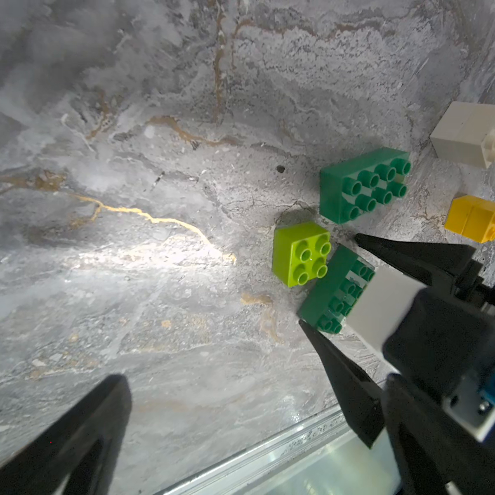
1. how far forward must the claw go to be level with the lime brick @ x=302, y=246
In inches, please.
That'd be 3.3 inches.
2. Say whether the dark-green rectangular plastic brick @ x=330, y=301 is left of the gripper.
Nope.
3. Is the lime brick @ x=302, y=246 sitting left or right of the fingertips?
Right, that's it.
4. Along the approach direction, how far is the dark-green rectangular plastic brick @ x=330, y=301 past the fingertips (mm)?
Approximately 103 millimeters.
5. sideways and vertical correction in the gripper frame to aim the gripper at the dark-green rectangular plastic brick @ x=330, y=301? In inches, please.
Go 2.1 inches to the right and 1.8 inches down.
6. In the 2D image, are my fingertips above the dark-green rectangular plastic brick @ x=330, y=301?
Nope.
